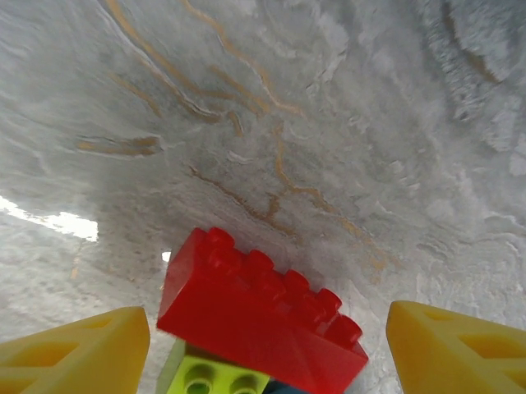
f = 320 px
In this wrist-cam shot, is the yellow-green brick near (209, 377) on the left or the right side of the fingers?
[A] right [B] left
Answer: B
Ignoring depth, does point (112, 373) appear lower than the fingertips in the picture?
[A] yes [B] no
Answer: A
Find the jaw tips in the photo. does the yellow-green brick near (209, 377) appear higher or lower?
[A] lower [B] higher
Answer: A
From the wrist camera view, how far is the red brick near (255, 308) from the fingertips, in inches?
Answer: 0.3 inches
